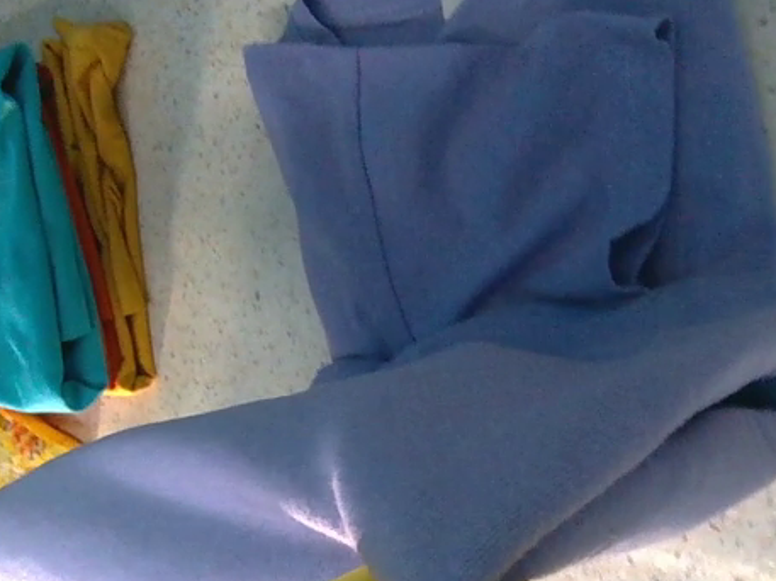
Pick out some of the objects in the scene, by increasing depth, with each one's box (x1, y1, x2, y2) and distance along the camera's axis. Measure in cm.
mustard yellow folded cloth: [42, 19, 156, 394]; 37.2 cm
red folded cloth: [37, 65, 121, 387]; 39.9 cm

